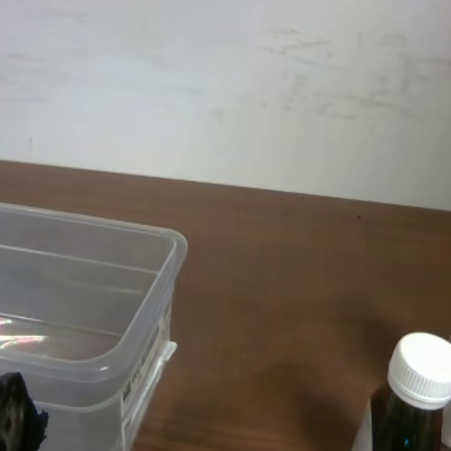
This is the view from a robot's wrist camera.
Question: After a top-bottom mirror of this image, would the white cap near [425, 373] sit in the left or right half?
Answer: right

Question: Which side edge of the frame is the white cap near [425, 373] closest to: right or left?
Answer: right

